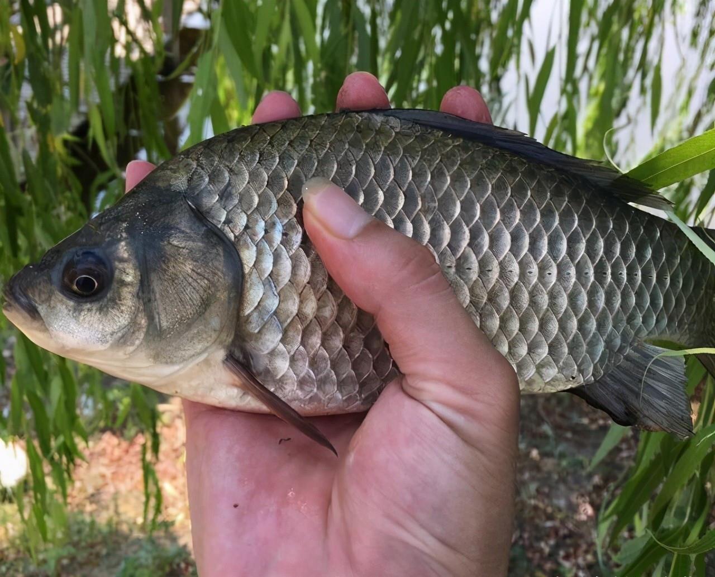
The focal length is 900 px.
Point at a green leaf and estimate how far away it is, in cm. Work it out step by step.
Position in the image: (540, 89)
Edges: (530, 133), (552, 46)
Size in the image = √((552 - 530)² + (133 - 46)²) = 90 px
Physical size ≈ 4.8 cm
Distance from the camera = focal length × physical size / size in the image = 900 × 4.8 / 90 = 48.0 cm
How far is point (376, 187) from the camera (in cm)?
38.9
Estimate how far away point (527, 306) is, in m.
0.400
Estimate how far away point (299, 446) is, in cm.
42.8
